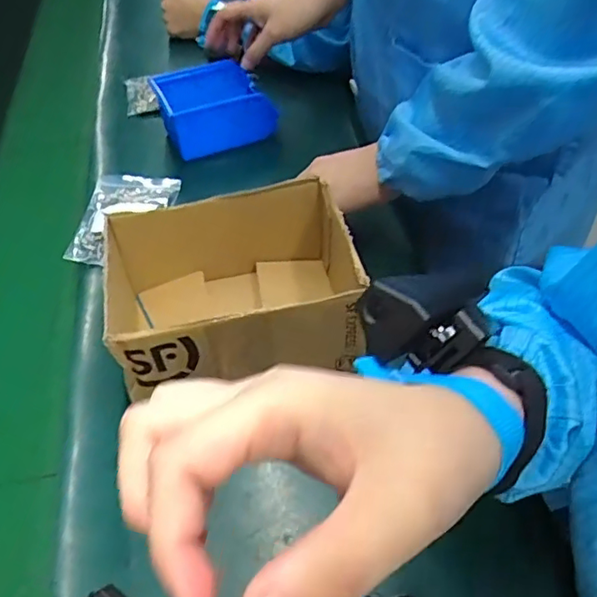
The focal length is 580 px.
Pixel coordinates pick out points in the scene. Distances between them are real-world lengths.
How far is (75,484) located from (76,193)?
1.838ft

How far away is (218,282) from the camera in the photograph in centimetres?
57.3

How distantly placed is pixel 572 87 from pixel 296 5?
47.5 cm

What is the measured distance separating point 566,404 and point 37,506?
0.378 metres

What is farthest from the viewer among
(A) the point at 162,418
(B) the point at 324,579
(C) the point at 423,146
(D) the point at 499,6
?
(C) the point at 423,146

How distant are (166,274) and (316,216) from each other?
0.156 m

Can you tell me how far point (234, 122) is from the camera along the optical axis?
0.713 meters

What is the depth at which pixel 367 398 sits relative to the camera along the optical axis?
190mm

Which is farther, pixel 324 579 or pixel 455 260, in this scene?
pixel 455 260

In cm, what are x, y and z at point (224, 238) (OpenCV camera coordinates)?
(-6.9, -5.7, 54.1)

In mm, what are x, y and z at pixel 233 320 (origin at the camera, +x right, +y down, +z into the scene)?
(-47, 16, 418)

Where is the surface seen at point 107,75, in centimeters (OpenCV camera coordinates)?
(-29.1, -33.9, 87.8)

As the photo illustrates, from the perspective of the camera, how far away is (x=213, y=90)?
0.781m

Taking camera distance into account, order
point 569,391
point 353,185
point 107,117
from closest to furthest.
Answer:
point 569,391
point 353,185
point 107,117

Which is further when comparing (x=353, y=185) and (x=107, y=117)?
(x=107, y=117)

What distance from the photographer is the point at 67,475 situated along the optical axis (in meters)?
0.442

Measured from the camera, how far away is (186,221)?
51.8 centimetres

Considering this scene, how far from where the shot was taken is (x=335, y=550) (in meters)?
0.153

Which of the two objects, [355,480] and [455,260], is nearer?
[355,480]

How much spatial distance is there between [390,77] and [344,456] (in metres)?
0.454

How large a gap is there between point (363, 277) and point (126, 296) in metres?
0.258

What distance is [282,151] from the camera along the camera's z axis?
0.755 m

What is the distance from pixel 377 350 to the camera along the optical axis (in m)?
0.256
